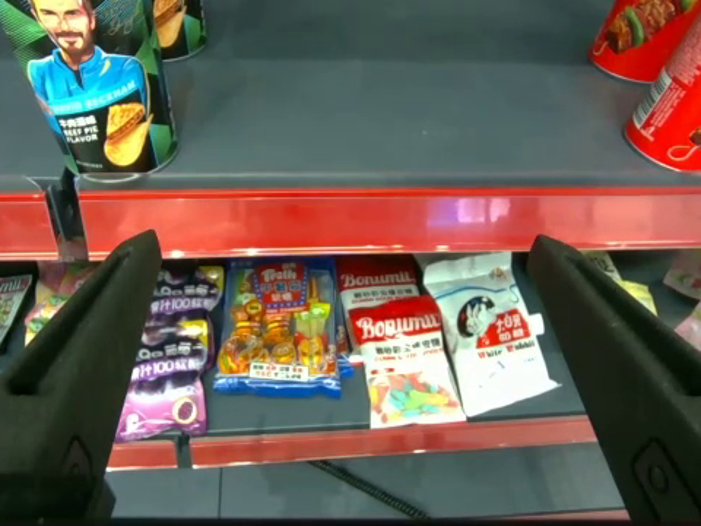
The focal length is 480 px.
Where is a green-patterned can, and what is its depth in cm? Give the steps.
Pixel: (86, 56)
Edge pixels: (36, 94), (161, 70)
Size in the image = √((161 - 36)² + (94 - 70)²) = 127 px
Real size ≈ 6.1 cm
Depth = focal length × real size / size in the image = 480 × 6.1 / 127 = 23.1 cm
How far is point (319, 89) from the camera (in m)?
0.338
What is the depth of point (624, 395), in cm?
8.6
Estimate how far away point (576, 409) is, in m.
0.638
